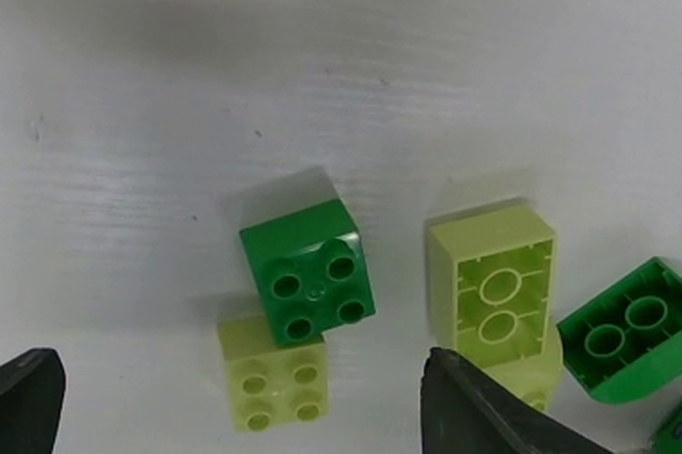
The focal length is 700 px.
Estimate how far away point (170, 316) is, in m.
0.22
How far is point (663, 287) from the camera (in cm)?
23.7
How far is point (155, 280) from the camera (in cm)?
21.1
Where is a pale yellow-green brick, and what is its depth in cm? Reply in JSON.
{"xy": [278, 383], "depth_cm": 21.6}
